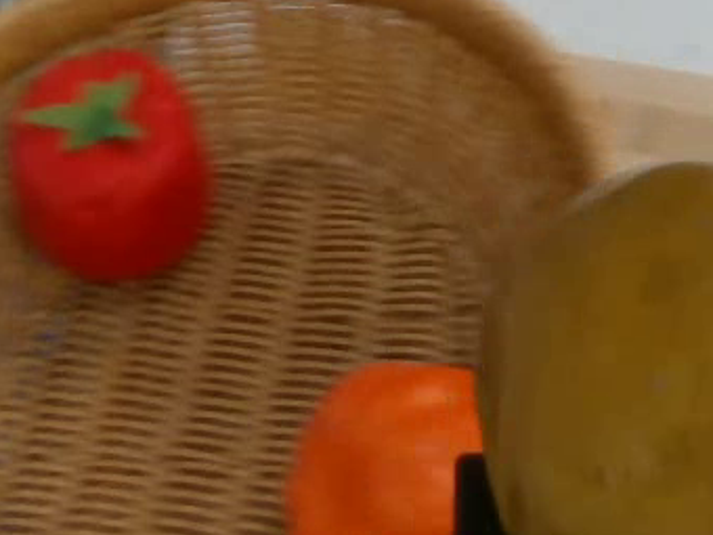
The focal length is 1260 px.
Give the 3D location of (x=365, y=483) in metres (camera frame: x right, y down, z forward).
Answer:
(0.003, 0.059, 0.348)

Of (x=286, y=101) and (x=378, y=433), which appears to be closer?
(x=378, y=433)

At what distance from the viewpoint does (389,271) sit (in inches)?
18.03

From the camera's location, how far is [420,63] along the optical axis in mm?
464

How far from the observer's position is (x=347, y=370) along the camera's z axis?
1.439 feet

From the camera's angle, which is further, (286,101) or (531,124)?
(286,101)

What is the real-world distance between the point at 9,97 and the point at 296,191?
0.351ft

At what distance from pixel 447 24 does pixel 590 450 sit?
325 millimetres

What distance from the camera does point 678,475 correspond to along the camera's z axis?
135 millimetres

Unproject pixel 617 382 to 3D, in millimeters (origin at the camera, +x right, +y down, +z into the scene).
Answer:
(30, 13, 142)

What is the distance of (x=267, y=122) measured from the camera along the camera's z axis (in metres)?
0.495

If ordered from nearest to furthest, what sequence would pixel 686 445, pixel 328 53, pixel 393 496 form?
pixel 686 445, pixel 393 496, pixel 328 53

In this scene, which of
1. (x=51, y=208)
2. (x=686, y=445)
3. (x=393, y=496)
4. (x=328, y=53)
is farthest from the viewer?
(x=328, y=53)

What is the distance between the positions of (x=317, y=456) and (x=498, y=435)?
217 millimetres

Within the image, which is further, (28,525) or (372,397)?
(28,525)

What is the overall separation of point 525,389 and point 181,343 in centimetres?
31.8

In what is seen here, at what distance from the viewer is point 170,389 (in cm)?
44.7

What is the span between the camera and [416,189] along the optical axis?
18.62 inches

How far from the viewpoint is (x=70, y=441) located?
17.40 inches

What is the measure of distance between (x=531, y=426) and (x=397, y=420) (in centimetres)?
20.7

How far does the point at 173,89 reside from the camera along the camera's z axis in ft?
1.462

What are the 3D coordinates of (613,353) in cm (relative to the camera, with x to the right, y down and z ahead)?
(2.9, 1.0, 14.4)
